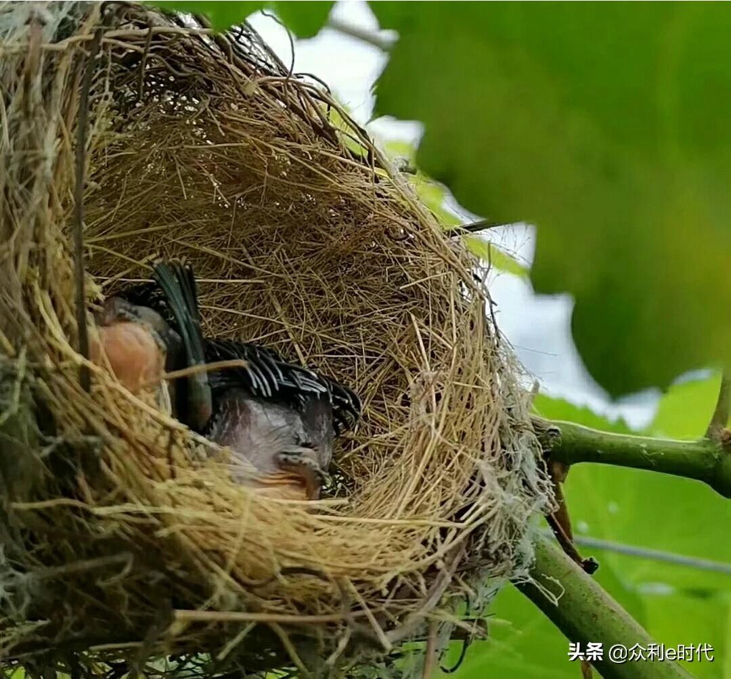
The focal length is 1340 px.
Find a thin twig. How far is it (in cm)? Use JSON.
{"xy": [80, 210], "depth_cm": 18.0}
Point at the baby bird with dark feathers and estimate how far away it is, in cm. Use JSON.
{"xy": [229, 397], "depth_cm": 24.7}
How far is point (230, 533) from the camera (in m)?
0.193
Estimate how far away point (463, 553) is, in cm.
20.9
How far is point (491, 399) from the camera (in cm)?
22.8
